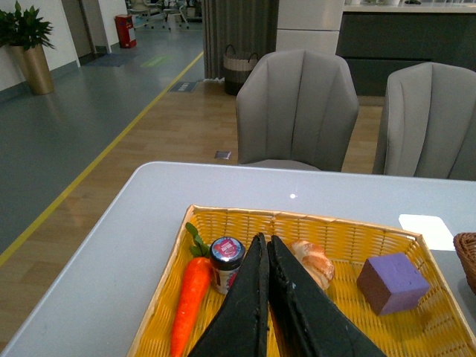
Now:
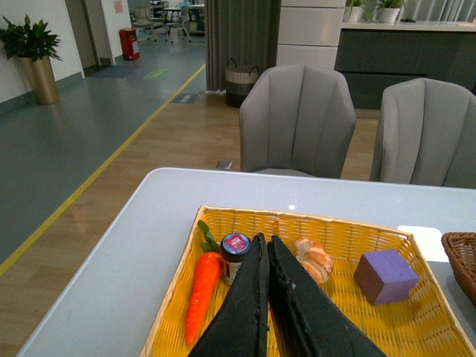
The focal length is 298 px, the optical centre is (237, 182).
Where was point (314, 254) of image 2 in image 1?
[314, 259]
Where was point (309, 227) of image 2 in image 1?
[308, 228]
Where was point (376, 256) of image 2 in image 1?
[382, 261]
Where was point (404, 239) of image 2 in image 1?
[413, 240]
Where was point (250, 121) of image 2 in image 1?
[247, 110]
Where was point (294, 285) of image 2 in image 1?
on the gripper
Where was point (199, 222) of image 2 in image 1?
[187, 224]
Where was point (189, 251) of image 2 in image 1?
[175, 257]
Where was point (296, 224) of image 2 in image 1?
[294, 225]
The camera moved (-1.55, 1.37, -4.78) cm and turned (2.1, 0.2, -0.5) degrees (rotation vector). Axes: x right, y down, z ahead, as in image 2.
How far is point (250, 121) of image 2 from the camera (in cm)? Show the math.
Same point in image 1: (247, 110)
Lens distortion: small
Without the rotation = (247, 110) rotated by (-2.1, -0.2, 0.5) degrees = (246, 122)
Shift in x = 246 - 250 = -4 px, too small to triangulate
Depth ≈ 106.2 cm
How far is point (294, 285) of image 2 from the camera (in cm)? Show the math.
Same point in image 1: it moves with the camera, so can't triangulate
Depth ≈ 7.3 cm
